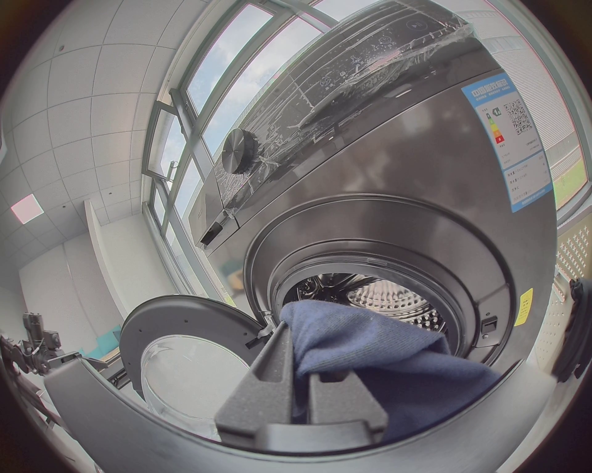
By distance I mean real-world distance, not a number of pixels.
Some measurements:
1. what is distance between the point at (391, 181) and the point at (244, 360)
41.4 centimeters
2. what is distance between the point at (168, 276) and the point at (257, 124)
405.0 centimeters
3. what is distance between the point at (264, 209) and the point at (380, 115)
16.4 centimeters
